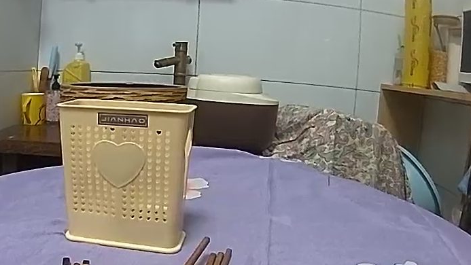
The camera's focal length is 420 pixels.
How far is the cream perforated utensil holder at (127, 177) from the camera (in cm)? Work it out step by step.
Real size: about 13.1 cm
Edge pixels: (64, 171), (185, 179)
Apparent size = sqrt((185 - 64)^2 + (179 - 171)^2) = 121 px
Depth = focal length * real size / apparent size = 420 * 13.1 / 121 = 45.5 cm
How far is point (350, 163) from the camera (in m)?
1.000
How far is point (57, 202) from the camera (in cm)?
56.5
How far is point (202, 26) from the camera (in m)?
1.416
